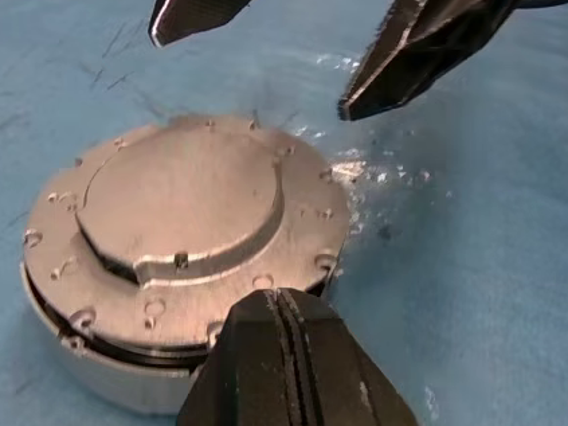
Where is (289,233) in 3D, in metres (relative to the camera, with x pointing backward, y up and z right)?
(-0.143, -0.006, 0.001)

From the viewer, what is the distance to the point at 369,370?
0.241 feet

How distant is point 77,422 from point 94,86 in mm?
172

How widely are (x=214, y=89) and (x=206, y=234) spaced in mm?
149

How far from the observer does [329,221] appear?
14.8cm

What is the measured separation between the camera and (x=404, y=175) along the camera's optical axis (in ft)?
0.763

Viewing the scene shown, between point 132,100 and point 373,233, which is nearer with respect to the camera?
point 373,233

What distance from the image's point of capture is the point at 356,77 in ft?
0.371

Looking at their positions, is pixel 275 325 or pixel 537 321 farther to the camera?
pixel 537 321

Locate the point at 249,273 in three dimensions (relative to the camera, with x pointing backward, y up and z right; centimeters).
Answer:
(-13.3, -1.5, -0.9)

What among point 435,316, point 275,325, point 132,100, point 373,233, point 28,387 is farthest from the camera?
point 132,100

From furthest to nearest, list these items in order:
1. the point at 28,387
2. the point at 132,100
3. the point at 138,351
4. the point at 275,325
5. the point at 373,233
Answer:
the point at 132,100 > the point at 373,233 > the point at 28,387 > the point at 138,351 > the point at 275,325

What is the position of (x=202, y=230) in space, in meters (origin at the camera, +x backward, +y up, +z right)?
(-0.133, -0.005, -0.021)

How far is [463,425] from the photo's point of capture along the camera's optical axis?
153 mm

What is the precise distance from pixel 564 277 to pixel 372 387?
0.157 m

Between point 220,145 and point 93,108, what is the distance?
0.114 m

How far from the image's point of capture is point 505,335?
0.177m

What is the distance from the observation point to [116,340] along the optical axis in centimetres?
12.1

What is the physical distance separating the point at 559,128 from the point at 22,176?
0.244 m

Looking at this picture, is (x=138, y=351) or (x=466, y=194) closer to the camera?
(x=138, y=351)

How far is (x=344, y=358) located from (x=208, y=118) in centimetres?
11.5

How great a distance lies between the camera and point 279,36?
0.311 metres

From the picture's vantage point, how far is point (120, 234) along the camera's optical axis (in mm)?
132
